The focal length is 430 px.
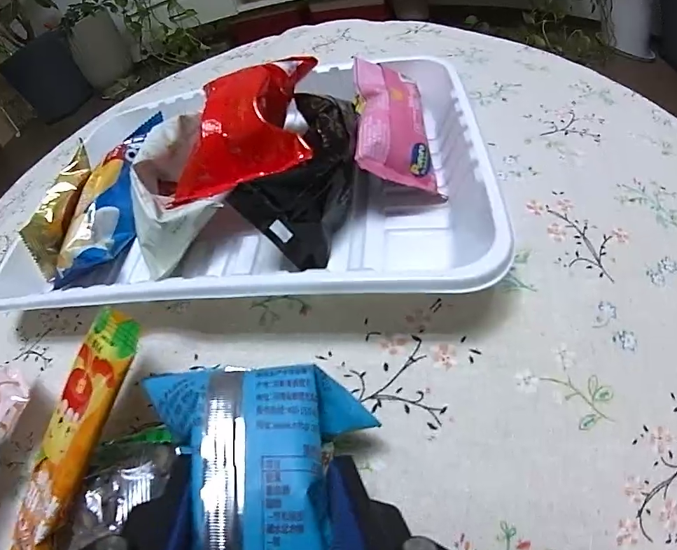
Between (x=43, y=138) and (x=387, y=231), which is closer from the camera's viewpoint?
(x=387, y=231)

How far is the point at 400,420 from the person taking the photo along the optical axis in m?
0.134

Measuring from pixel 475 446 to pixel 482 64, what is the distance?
29.1 cm

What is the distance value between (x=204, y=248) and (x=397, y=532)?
164mm

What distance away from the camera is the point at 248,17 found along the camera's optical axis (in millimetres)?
1687

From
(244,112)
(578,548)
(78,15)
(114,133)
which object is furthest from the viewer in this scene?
(78,15)

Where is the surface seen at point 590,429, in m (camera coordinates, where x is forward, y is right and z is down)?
(0.119, 0.087, 0.046)

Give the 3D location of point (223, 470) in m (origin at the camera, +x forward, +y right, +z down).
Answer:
(0.094, -0.027, 0.048)

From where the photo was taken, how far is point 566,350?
0.139 metres

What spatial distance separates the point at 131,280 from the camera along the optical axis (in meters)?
0.196

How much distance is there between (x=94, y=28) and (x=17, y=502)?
7.083 feet

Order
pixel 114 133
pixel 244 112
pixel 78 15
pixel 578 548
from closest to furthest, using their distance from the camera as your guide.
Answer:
pixel 578 548
pixel 244 112
pixel 114 133
pixel 78 15

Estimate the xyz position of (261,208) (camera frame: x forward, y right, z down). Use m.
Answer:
(0.168, -0.030, -0.027)

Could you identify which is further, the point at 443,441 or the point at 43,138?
the point at 43,138

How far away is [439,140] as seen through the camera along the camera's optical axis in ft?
0.733

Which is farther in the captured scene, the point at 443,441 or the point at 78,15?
the point at 78,15

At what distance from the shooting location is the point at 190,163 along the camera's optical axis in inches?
7.55

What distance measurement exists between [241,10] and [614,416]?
197.4 cm

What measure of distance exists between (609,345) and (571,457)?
47mm

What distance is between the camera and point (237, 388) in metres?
0.111

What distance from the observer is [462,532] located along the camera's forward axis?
0.107m

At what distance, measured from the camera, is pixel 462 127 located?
194mm

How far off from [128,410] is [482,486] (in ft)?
0.445
